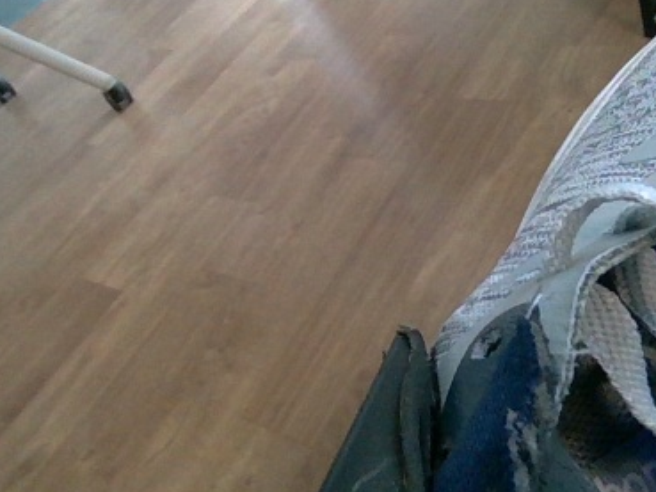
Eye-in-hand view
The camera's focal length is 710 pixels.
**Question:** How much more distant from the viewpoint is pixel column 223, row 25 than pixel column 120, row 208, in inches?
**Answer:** 13.8 inches

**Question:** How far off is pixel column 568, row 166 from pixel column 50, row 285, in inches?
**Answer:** 43.3 inches

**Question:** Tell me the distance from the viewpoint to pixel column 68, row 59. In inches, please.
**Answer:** 56.7 inches

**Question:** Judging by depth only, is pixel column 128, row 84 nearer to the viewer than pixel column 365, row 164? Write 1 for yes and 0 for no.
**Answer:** 0

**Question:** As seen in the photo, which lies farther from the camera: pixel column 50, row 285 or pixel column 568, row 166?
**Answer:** pixel column 50, row 285

